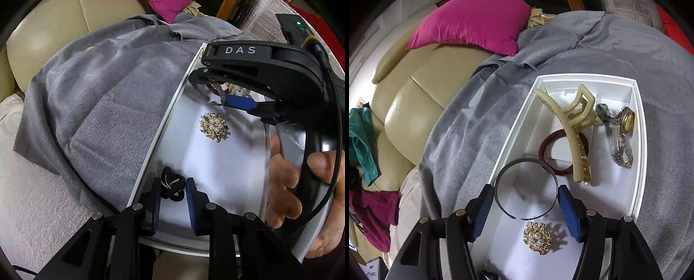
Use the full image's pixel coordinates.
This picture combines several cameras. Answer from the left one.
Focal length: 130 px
The white box at column 164, row 127 is how far from point column 200, row 193?
[A] 0.06 m [B] 0.12 m
Answer: A
Where along the depth axis is the white box at column 164, row 127, counting from the camera?
[A] 0.08 m [B] 0.12 m [C] 0.24 m [D] 0.17 m
Answer: B
how far is it point column 168, row 107 to point column 87, row 202
[A] 0.06 m [B] 0.10 m [C] 0.15 m [D] 0.24 m
Answer: C
Are the camera and the grey cloth at column 97, row 107 separated by more than 0.1 m?
[A] No [B] Yes
Answer: B
Need to know how much deeper point column 185, row 130 is than point column 217, row 42.
[A] 0.09 m [B] 0.24 m [C] 0.15 m [D] 0.05 m
Answer: A
which one closer to camera, point column 200, row 193 or point column 90, row 152?
[A] point column 90, row 152 [B] point column 200, row 193
Answer: B
Along the viewing direction, how far away is point column 87, row 202?
[A] 0.14 m [B] 0.23 m
Answer: A
i need the depth for point column 168, row 107
[A] 0.12 m [B] 0.08 m
Answer: A
